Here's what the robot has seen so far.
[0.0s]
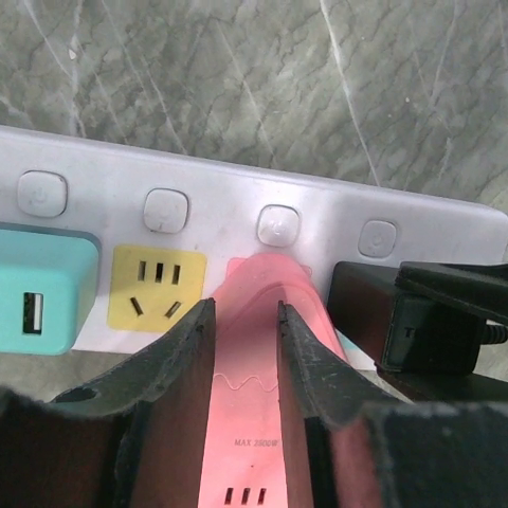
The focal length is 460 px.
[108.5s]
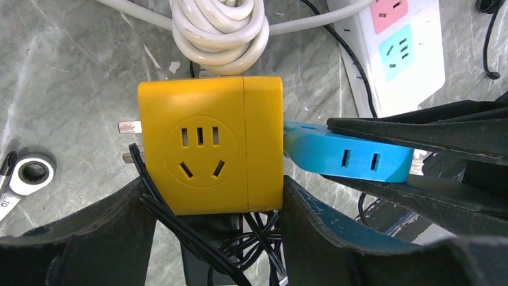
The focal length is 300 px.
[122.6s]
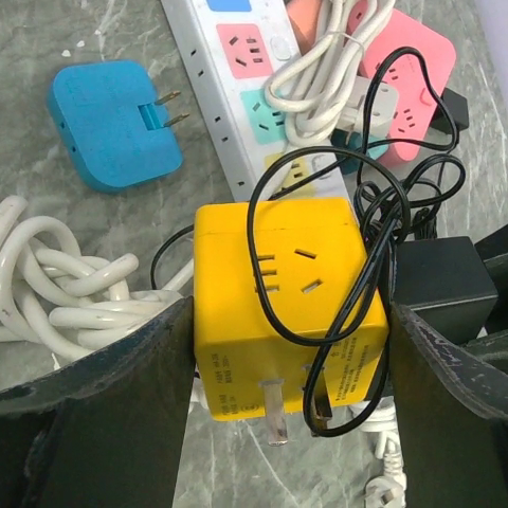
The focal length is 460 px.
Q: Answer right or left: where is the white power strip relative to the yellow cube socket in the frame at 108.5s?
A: right
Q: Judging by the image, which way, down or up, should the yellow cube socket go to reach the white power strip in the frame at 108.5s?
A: up
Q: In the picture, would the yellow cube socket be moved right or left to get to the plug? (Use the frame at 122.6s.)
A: left
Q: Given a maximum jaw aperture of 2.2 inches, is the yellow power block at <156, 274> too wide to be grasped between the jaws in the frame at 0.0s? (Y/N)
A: N
